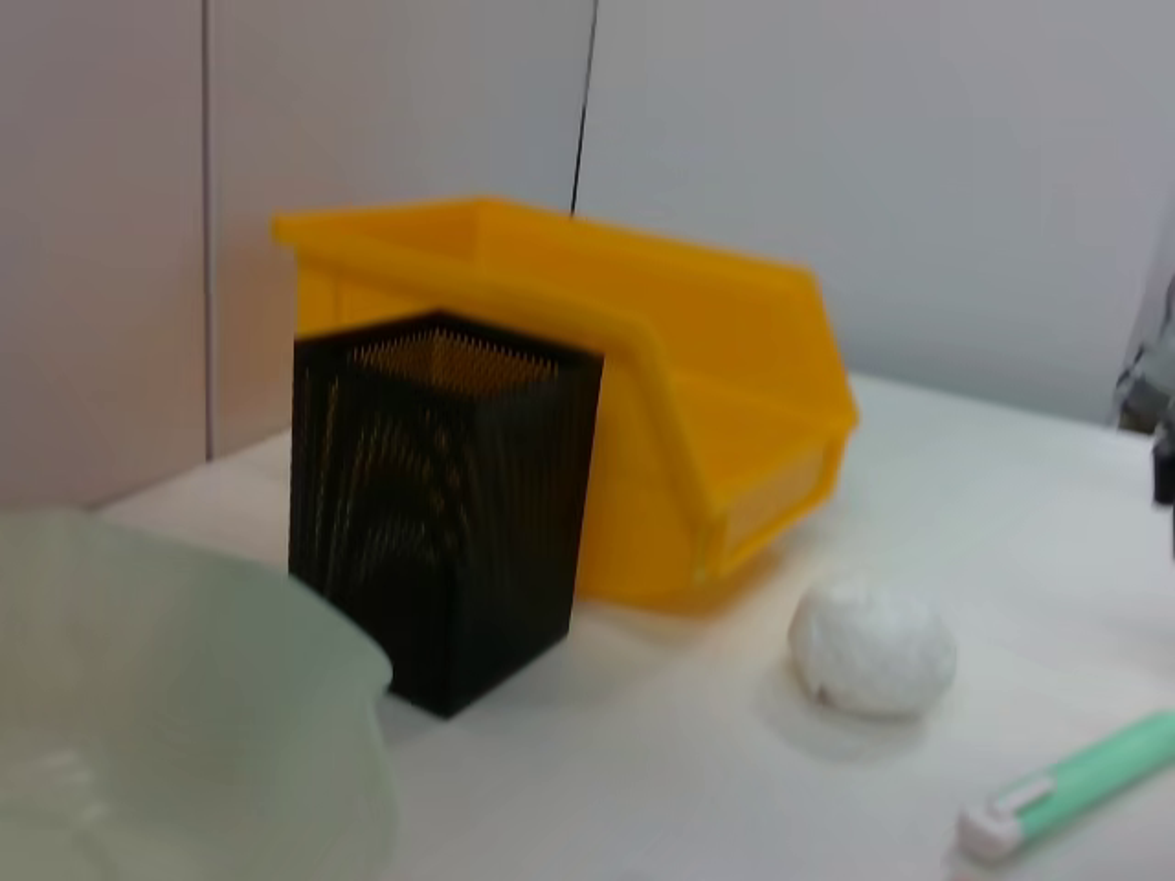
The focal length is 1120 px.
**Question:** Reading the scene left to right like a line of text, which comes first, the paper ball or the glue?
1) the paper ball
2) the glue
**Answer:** 1) the paper ball

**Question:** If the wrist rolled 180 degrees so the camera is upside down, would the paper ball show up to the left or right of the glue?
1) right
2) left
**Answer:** 1) right

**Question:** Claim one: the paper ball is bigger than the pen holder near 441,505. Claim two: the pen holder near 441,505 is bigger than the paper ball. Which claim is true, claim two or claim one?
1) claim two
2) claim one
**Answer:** 1) claim two

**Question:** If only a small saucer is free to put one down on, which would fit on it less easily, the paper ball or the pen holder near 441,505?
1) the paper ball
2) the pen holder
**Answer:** 2) the pen holder

